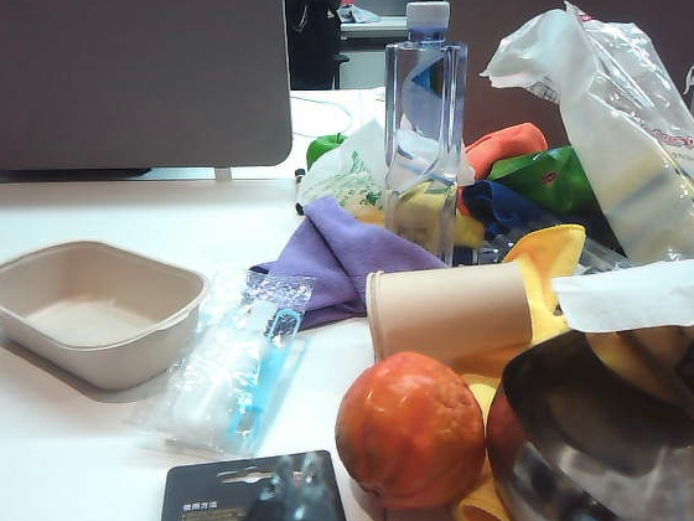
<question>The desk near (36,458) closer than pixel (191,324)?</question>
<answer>yes</answer>
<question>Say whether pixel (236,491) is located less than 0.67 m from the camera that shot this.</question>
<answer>yes</answer>
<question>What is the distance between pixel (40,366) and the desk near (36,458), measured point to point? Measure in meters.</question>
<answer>about 0.094 m</answer>
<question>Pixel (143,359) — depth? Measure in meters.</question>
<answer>about 0.364 m</answer>
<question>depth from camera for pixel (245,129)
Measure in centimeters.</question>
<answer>about 73.0 cm</answer>
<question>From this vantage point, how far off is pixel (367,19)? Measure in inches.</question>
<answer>about 125.9 in</answer>
